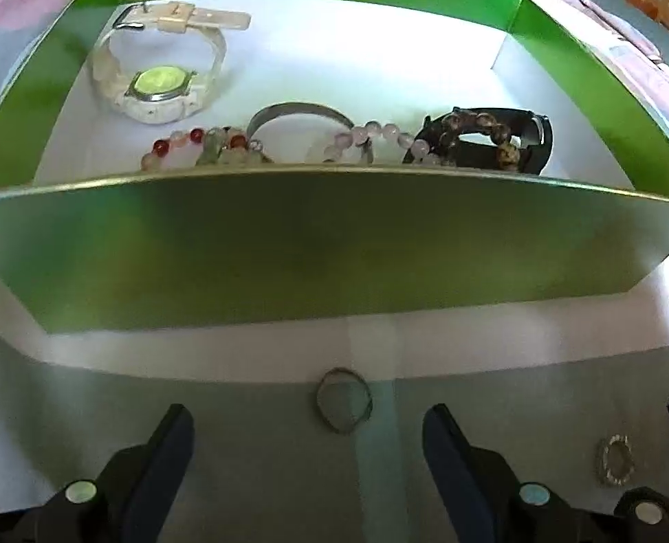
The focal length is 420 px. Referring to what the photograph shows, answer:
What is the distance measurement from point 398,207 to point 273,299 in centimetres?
5.1

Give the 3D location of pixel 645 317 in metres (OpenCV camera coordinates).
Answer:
(0.168, 0.021, 0.181)

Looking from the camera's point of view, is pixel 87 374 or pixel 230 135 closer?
pixel 87 374

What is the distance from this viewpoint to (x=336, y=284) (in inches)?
5.04

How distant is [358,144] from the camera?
0.183 m

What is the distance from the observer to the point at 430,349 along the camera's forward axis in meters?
0.149

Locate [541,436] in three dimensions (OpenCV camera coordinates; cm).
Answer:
(7.9, 6.0, 13.7)

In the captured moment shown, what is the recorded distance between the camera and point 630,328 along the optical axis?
175 mm

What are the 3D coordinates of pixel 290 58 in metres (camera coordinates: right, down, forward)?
(-0.025, -0.134, 0.241)

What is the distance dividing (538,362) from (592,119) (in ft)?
0.491

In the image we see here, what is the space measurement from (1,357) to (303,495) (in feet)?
0.357

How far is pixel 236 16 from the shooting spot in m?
0.161

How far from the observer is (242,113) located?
7.94 inches

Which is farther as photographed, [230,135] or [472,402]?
[230,135]

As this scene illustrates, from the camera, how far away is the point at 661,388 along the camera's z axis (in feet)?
0.522

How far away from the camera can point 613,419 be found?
14.6cm

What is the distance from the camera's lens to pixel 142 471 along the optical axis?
7.6cm

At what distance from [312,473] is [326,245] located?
6.9cm

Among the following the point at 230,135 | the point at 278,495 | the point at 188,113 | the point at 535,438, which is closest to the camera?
the point at 278,495

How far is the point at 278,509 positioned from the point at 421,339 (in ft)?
0.252

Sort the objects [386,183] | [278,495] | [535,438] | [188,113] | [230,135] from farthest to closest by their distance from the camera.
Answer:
[188,113]
[230,135]
[535,438]
[278,495]
[386,183]

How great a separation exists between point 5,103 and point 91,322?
7.7cm

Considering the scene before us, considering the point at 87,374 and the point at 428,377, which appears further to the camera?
the point at 428,377
